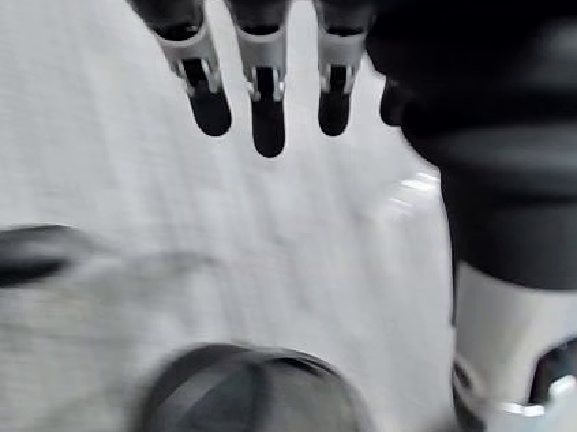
Prompt: How far away does pixel (247, 68) sit from the point where this was shot?
Response: around 0.15 meters

Prompt: ok so pixel (564, 424) and pixel (404, 220), which one is further away from the camera in this shot
Response: pixel (404, 220)

Prompt: What is the depth value of pixel (520, 57)?
Response: around 0.05 meters

Prompt: What's the distance to pixel (325, 72) from the camera position?
Response: around 0.15 meters

Prompt: What's the range from the camera to pixel (336, 281)?
Response: around 0.70 meters

Prompt: how far is it pixel (404, 220) to pixel (520, 57)
Response: around 0.77 meters

